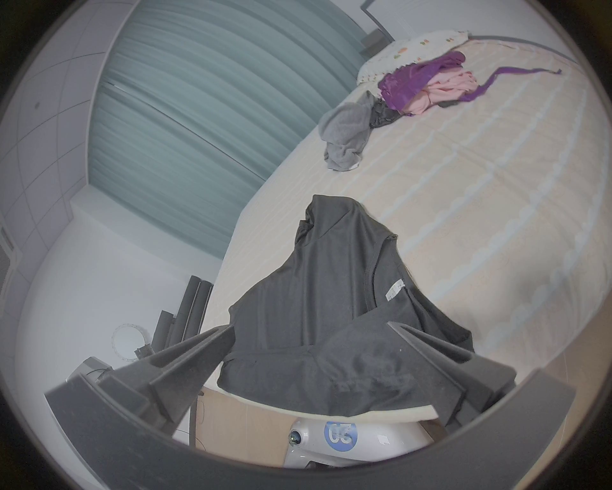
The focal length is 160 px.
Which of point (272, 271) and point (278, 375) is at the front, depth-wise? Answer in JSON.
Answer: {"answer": "point (278, 375)"}
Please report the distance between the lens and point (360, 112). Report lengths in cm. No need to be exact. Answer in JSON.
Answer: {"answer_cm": 40}
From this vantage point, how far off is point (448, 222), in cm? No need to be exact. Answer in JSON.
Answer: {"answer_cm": 17}
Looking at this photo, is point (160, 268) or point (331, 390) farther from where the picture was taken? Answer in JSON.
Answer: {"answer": "point (160, 268)"}
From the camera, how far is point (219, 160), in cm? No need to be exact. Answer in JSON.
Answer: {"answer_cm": 149}
